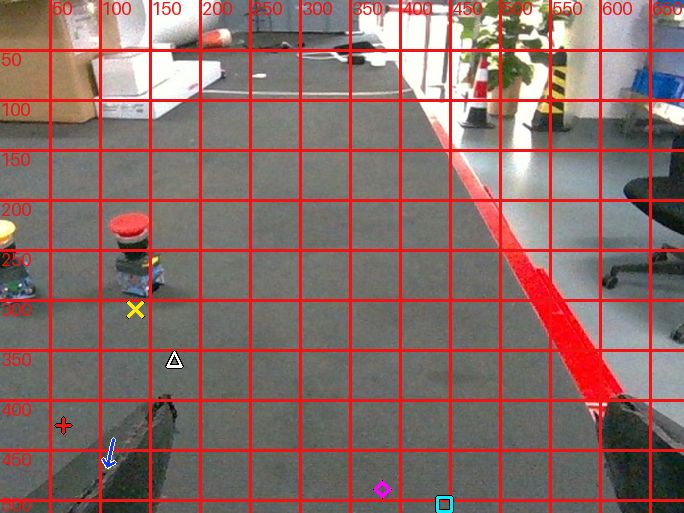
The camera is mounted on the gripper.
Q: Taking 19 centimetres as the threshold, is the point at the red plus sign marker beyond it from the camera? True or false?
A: true
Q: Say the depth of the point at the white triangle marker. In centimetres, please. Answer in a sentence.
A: Looking through the camera, the point at the white triangle marker is about 44.9 centimetres away.
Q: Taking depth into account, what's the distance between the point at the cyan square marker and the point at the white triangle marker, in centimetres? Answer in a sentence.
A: The point at the cyan square marker and the point at the white triangle marker sit about 25.1 centimetres from each other.
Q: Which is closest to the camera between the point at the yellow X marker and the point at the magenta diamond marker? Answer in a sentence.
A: Between the point at the yellow X marker and the point at the magenta diamond marker, the lens is nearest to the point at the magenta diamond marker.
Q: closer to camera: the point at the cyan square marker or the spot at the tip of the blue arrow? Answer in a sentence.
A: Comparing how far the point at the cyan square marker and the spot at the tip of the blue arrow are from the camera, the nearer is the spot at the tip of the blue arrow.
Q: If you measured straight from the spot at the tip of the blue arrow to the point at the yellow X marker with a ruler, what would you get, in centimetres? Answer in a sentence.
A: The actual distance between the spot at the tip of the blue arrow and the point at the yellow X marker is close to 47.2 centimetres.
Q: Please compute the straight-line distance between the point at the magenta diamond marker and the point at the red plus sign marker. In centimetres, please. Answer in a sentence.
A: The straight-line distance between the point at the magenta diamond marker and the point at the red plus sign marker is 23.7 centimetres.
